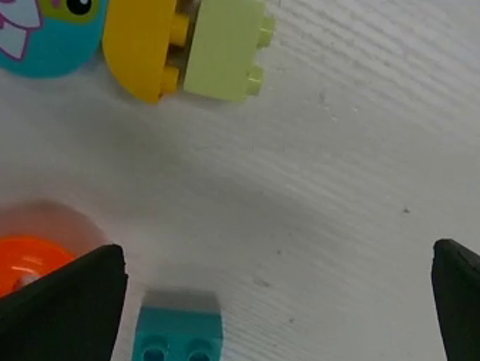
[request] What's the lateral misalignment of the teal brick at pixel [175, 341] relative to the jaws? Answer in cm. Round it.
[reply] 4 cm left
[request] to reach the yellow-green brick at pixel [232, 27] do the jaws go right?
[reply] No
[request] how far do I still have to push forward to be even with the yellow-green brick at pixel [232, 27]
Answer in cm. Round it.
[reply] 6 cm
